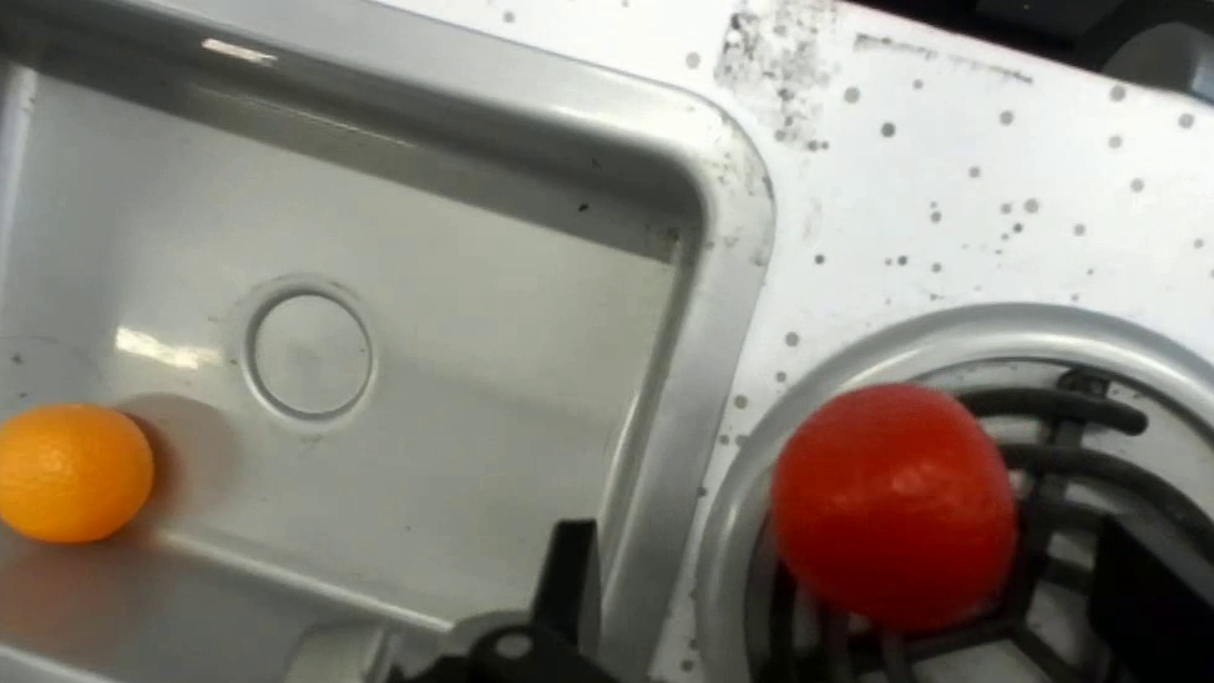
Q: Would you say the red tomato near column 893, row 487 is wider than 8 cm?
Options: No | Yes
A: No
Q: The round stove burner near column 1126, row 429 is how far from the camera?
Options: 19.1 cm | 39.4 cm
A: 19.1 cm
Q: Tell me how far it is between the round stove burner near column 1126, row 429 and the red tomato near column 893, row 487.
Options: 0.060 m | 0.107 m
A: 0.060 m
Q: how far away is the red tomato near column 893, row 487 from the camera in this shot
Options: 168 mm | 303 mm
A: 168 mm
